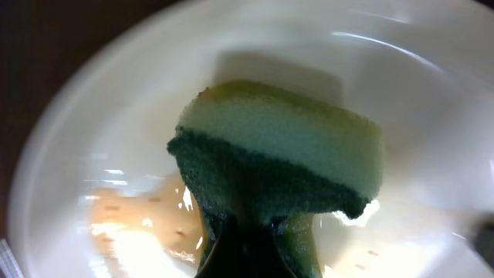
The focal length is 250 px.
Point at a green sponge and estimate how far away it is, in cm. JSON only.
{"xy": [276, 153], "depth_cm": 8.3}
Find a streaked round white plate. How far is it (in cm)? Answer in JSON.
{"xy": [388, 57], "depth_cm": 8.4}
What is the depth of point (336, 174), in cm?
9.2
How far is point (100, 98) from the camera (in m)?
0.084
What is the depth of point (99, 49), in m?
0.077
